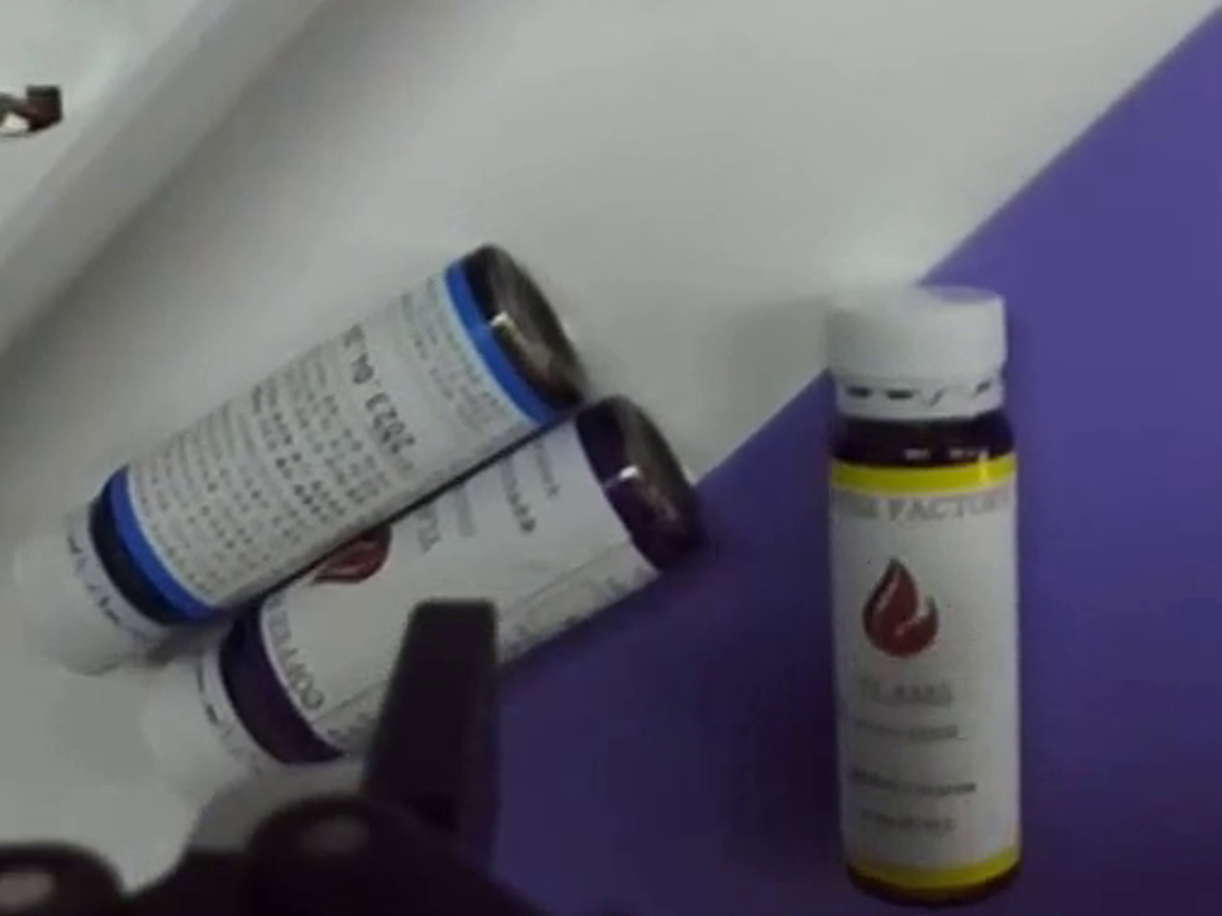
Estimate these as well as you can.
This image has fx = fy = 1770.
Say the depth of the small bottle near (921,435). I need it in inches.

8.4

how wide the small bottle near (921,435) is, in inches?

0.9

